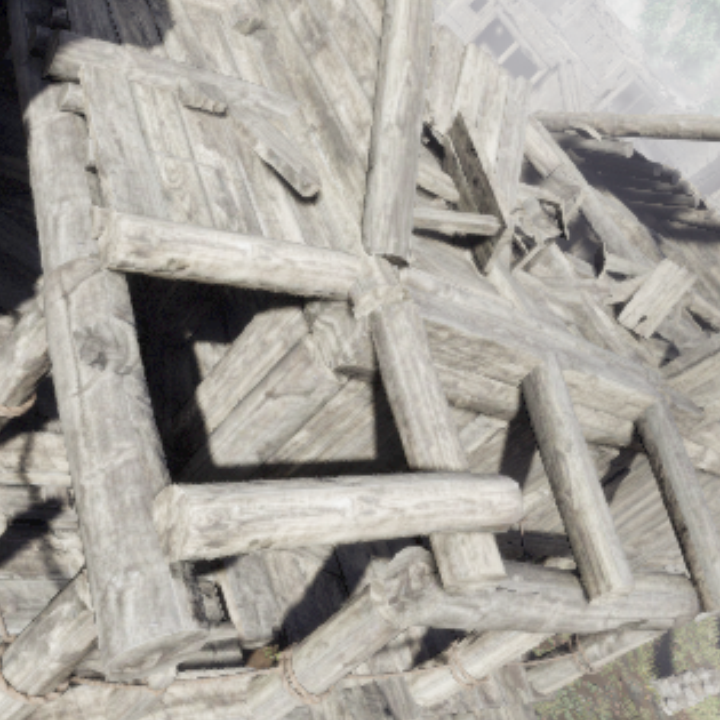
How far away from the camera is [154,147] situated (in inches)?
242

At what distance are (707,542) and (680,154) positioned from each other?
274 ft

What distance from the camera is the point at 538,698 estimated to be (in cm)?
905

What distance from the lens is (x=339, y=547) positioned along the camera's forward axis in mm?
8285

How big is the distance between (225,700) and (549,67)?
4712 centimetres

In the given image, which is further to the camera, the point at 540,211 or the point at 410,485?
the point at 540,211

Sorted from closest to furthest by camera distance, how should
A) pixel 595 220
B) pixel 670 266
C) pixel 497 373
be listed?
pixel 497 373
pixel 670 266
pixel 595 220

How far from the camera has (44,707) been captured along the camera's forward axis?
505cm

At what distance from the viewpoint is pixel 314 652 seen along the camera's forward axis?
5.67 metres

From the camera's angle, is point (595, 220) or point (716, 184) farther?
point (716, 184)

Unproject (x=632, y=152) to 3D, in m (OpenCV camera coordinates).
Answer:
(5.46, -4.12, 16.06)

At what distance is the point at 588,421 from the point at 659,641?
1306 cm

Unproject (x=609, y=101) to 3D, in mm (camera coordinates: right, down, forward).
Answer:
(21941, -22661, 71026)

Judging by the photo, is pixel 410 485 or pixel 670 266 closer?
pixel 410 485

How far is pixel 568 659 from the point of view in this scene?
29.3 ft

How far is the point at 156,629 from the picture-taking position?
3643 millimetres

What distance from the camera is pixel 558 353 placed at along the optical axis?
26.2 feet

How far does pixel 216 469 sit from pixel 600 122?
500 inches

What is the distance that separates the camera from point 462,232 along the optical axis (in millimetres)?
8015

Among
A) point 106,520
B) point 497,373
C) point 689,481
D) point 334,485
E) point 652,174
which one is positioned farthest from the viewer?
point 652,174

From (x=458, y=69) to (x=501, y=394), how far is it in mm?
4683

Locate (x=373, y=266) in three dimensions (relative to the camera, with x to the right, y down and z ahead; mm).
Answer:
(86, -755, 6329)

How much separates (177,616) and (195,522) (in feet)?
1.68
